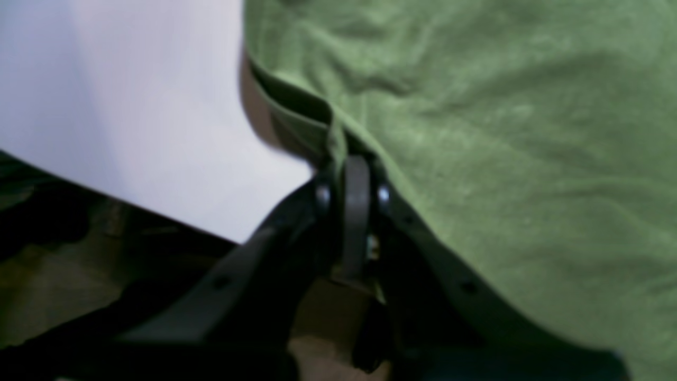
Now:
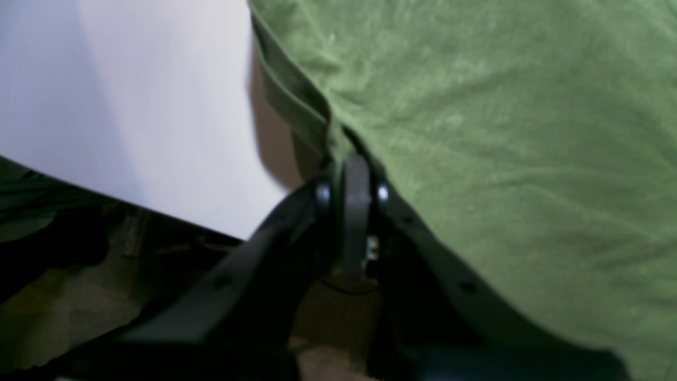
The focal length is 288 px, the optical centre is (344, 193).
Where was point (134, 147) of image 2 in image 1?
[104, 124]
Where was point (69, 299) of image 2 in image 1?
[46, 276]
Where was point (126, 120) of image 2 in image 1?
[94, 88]
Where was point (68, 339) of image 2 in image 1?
[45, 317]
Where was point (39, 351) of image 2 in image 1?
[15, 327]
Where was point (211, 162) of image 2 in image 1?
[205, 149]
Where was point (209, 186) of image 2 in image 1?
[202, 180]
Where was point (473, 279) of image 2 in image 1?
on the gripper
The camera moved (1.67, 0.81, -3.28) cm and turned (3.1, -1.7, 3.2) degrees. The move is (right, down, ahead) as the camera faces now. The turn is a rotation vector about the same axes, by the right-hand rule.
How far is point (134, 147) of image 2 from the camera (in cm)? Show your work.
Same point in image 1: (104, 124)
Lens distortion: small
With the camera's turn undone = (104, 124) rotated by (-3.1, 1.7, -3.2) degrees = (118, 154)
Shift in x = 118 - 134 = -16 px
Pixels from centre = 118 - 344 = -226 px
Depth = (focal length · move right - pixels from centre · move ahead) / shift = (288 · 1.67 - (-226) · (-3.28)) / (-16) = (480.96 - 741.28) / (-16) = -260.32 / (-16) = 16.3 cm
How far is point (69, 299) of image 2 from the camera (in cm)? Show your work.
Same point in image 1: (46, 276)
Lens distortion: small
With the camera's turn undone = (46, 276) rotated by (-3.1, 1.7, -3.2) degrees = (63, 307)
Shift in y = 307 - 299 = 8 px, too small to triangulate
Estimated depth ≈ 82.6 cm
